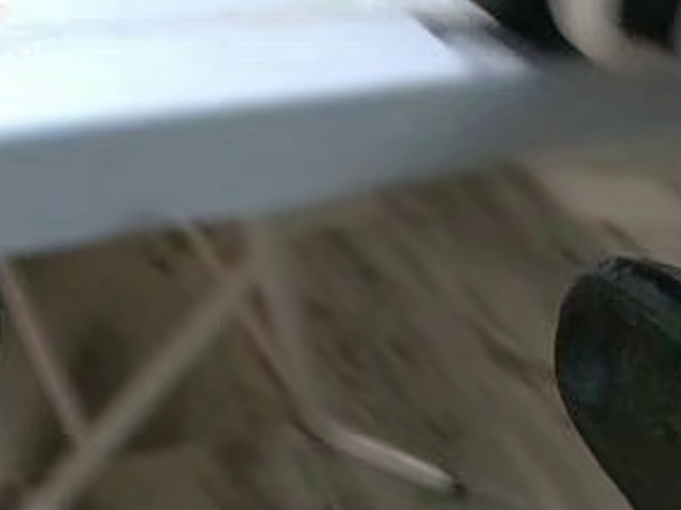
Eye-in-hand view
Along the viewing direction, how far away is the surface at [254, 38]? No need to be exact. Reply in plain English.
Looking through the camera, the surface at [254, 38] is about 26 cm away.
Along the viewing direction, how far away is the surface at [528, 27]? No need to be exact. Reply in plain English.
Looking through the camera, the surface at [528, 27] is about 30 cm away.
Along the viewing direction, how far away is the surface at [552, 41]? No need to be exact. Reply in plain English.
Looking through the camera, the surface at [552, 41] is about 30 cm away.
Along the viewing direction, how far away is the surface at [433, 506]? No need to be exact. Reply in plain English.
Looking through the camera, the surface at [433, 506] is about 102 cm away.
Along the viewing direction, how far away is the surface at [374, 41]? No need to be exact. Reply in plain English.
Looking through the camera, the surface at [374, 41] is about 28 cm away.
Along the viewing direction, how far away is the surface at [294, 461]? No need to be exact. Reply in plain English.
Looking through the camera, the surface at [294, 461] is about 100 cm away.
